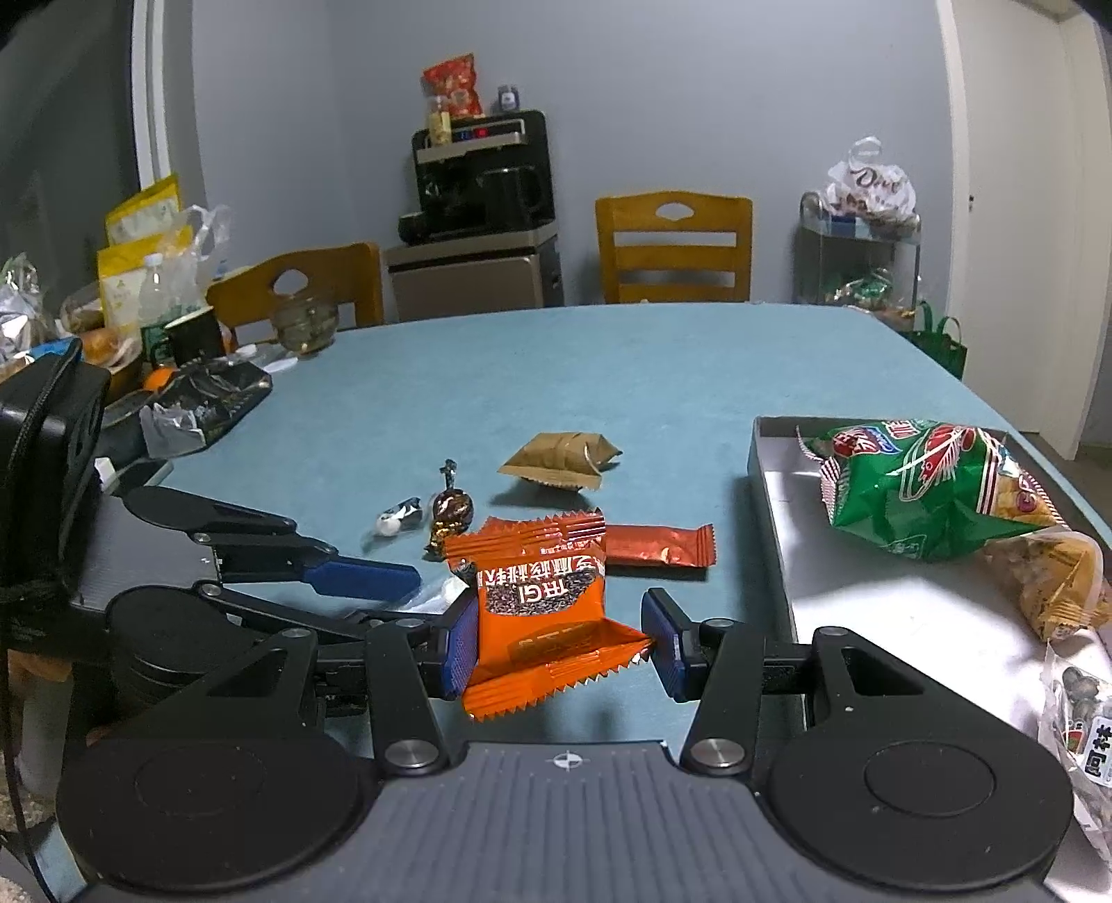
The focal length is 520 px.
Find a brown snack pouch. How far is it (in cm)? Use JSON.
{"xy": [554, 459], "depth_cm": 31.8}
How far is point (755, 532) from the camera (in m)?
0.281
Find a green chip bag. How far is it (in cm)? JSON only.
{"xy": [928, 490], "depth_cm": 19.9}
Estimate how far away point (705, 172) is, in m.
1.330
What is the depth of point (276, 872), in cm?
3.3
